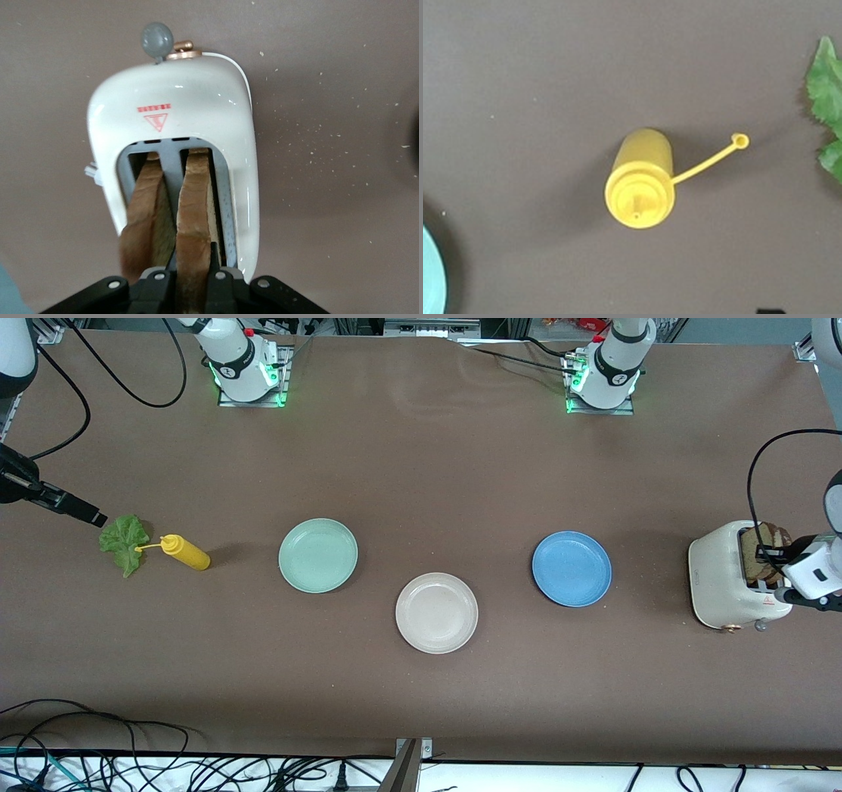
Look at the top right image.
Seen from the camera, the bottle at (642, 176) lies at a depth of 38 centimetres.
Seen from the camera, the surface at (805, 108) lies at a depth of 51 centimetres.
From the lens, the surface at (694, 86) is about 51 centimetres away.
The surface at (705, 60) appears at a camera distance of 51 centimetres.
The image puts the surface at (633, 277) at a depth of 55 centimetres.
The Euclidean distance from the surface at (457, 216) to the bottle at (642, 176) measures 24 centimetres.
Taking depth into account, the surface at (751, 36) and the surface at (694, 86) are 7 centimetres apart.
